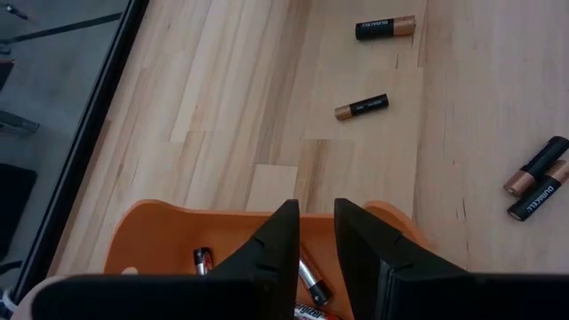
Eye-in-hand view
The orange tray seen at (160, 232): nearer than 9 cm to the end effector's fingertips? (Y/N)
N
